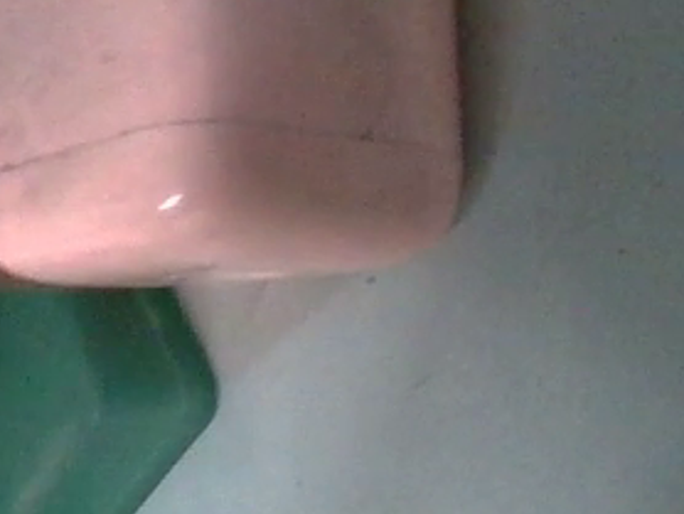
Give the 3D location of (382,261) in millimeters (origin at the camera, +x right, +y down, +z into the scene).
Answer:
(5, 1, 135)

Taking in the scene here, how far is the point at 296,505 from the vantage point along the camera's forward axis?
0.536ft

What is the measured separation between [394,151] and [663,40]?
3.3cm

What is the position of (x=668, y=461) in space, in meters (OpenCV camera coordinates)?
(0.038, 0.024, 0.119)

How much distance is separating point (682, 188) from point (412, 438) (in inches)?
2.03

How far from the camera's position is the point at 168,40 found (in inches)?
4.28

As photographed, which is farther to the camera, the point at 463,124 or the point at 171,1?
the point at 463,124

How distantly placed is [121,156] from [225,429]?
79mm

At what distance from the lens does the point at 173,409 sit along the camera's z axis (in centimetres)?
17.3

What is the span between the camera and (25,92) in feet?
0.398

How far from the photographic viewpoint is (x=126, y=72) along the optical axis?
0.111m

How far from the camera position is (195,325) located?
0.182 meters

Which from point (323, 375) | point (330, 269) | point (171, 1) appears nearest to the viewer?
point (171, 1)

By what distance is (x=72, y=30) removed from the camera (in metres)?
0.116

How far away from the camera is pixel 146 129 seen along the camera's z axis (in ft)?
0.356

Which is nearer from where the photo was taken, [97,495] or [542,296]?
[542,296]

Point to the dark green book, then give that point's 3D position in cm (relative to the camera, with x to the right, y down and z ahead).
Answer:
[67,416], at (-5.0, 2.9, 17.1)

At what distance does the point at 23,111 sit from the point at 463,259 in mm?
64
